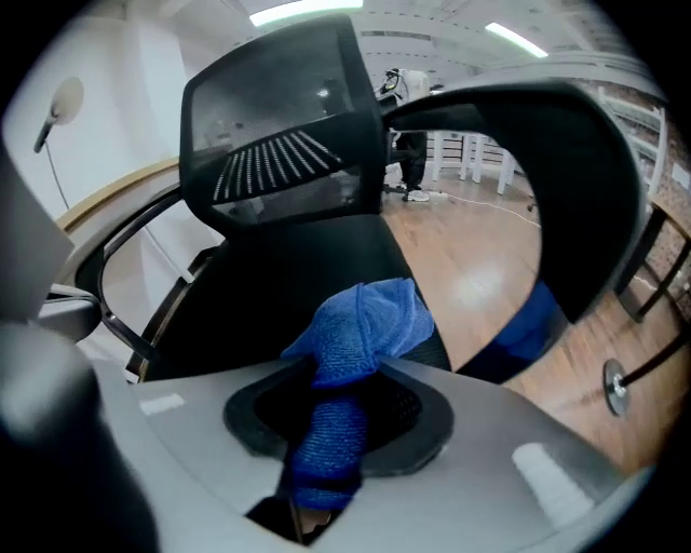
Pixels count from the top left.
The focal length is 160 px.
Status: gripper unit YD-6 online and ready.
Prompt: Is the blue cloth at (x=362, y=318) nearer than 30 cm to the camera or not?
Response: Yes.

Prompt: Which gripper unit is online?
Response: YD-6

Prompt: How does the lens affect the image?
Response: It gives a wide, curved fisheye view with dark corners.

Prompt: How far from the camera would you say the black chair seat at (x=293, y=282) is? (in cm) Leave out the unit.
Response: 27

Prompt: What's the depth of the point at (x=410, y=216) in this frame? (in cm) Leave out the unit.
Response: 130

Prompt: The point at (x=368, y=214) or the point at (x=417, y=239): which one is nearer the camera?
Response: point at (x=368, y=214)

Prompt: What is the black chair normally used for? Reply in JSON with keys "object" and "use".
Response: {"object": "black chair", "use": "sitting"}

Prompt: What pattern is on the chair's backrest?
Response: Rows of light lines fanning out

